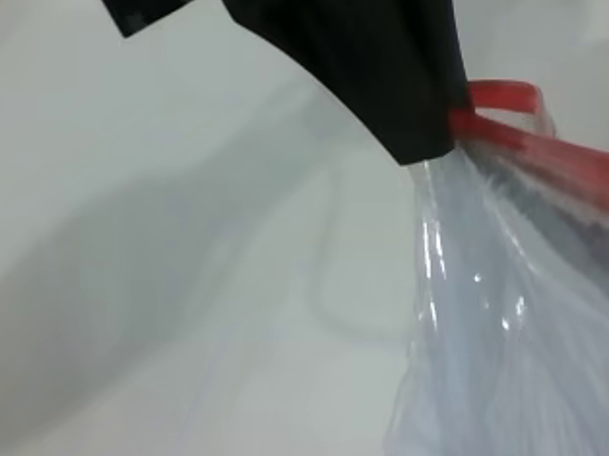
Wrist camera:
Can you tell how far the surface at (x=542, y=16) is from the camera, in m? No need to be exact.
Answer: 0.48 m
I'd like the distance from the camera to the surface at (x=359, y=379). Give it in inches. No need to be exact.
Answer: 17 in
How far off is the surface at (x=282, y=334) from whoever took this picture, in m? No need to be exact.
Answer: 0.47 m
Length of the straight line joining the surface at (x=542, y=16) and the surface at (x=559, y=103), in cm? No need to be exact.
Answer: 5 cm
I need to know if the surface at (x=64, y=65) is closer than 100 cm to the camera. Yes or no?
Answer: yes
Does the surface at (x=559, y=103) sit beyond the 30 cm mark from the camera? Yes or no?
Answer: yes
